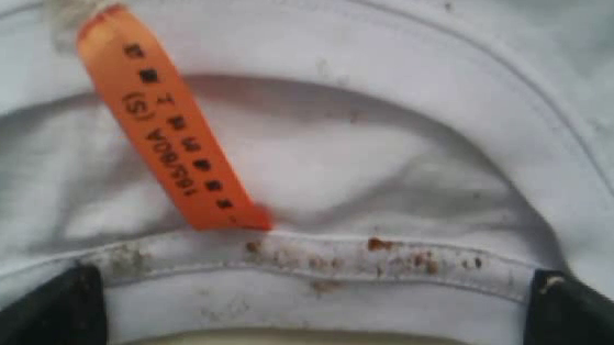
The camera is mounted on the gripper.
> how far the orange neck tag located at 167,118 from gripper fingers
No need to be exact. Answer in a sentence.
I'd put it at 2 in.
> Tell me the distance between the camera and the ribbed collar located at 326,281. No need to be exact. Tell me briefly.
5 in or so.
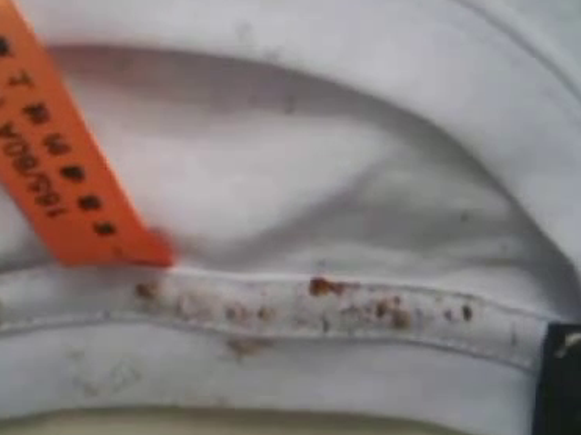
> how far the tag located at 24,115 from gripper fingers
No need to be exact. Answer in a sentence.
I'd put it at 2 in.
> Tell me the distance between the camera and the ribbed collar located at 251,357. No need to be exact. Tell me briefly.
5 in or so.
